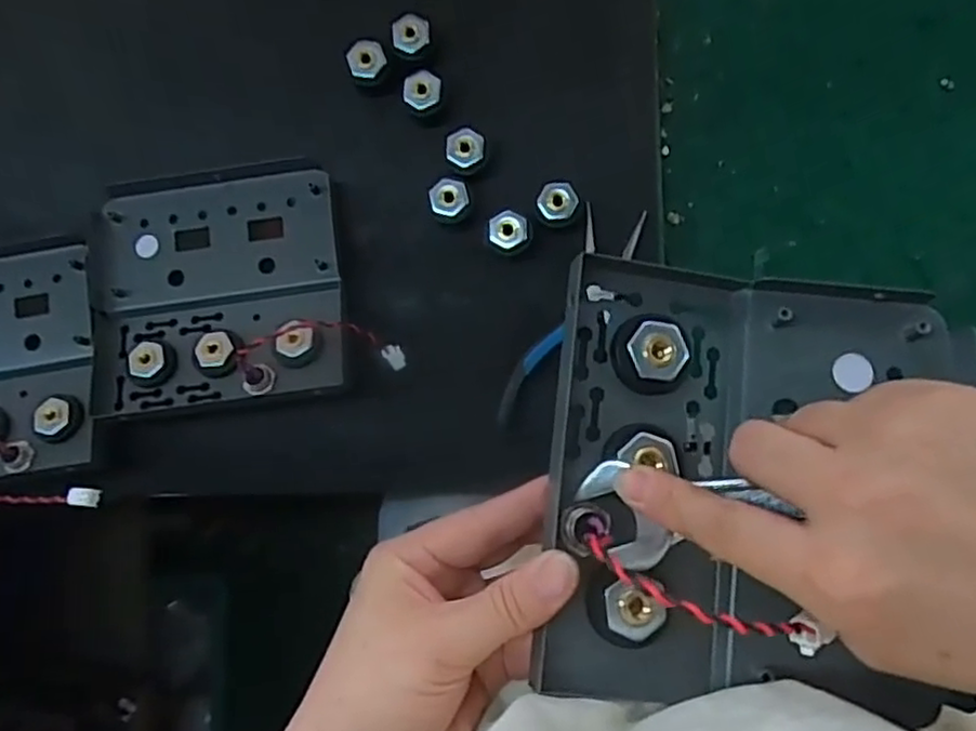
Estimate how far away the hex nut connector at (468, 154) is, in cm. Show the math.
Edges: (466, 127), (466, 175)
Physical size ≈ 3.0 cm
Size in pixels = 175 − 127 = 48 px
Focal length ≈ 720 px
Depth = focal length × physical size ÷ size in pixels = 720 × 3.0 ÷ 48 = 45.0 cm
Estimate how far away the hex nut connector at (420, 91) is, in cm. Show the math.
Edges: (423, 69), (423, 113)
Physical size ≈ 2.8 cm
Size in pixels = 113 − 69 = 44 px
Depth = focal length × physical size ÷ size in pixels = 720 × 2.8 ÷ 44 = 45.8 cm
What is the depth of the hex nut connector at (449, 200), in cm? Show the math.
Edges: (449, 178), (449, 223)
Physical size ≈ 2.8 cm
Size in pixels = 223 − 178 = 45 px
Depth = focal length × physical size ÷ size in pixels = 720 × 2.8 ÷ 45 = 44.8 cm
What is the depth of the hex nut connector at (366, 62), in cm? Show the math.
Edges: (346, 60), (387, 60)
Physical size ≈ 2.6 cm
Size in pixels = 387 − 346 = 41 px
Depth = focal length × physical size ÷ size in pixels = 720 × 2.6 ÷ 41 = 45.7 cm
